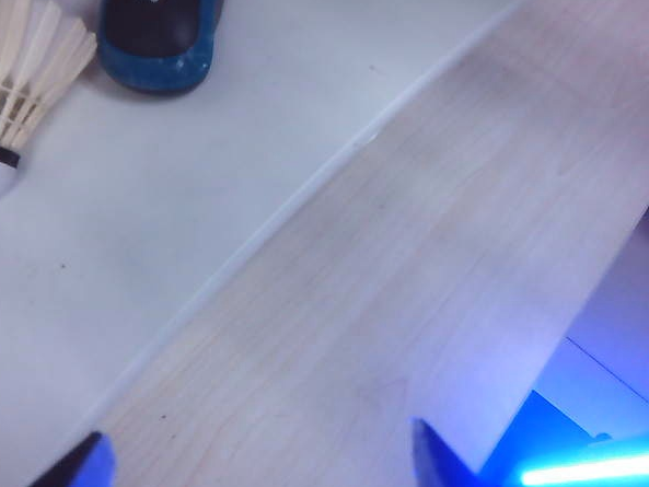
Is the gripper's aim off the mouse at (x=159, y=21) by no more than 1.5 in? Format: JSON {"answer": false}
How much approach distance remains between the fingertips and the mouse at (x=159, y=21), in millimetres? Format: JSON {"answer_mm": 181}
